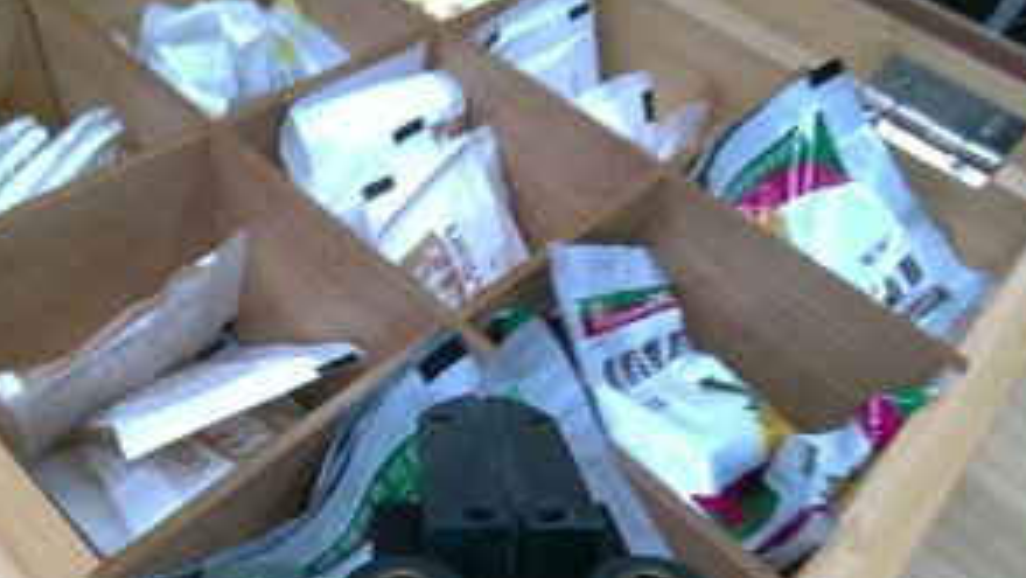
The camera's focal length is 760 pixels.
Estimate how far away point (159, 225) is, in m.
0.16
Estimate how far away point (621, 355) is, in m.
0.15
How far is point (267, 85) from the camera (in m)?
0.20
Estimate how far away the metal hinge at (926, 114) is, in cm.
18.3
